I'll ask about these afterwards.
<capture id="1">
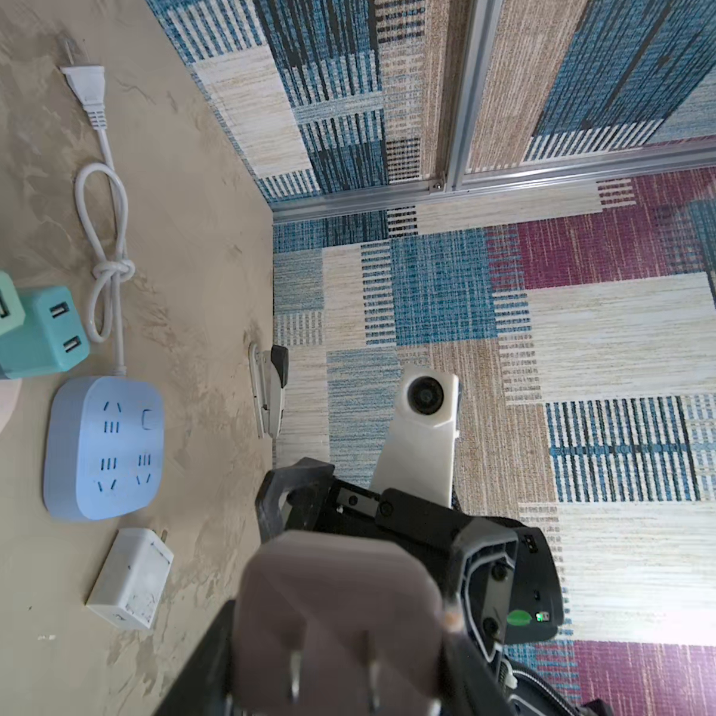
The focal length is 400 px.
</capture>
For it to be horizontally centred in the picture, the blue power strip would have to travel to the right.
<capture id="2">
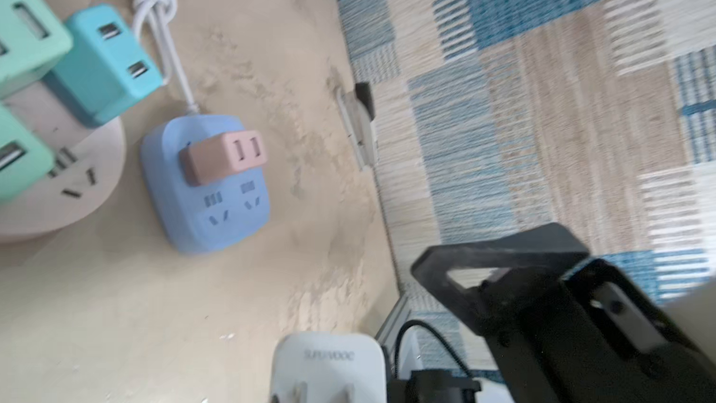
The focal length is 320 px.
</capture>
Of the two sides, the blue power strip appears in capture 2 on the left.
